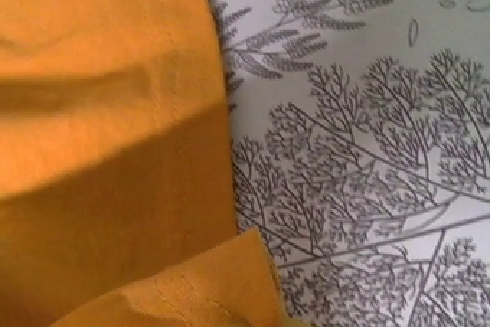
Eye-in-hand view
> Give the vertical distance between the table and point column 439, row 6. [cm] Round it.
About 0 cm
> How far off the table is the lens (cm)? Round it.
About 16 cm
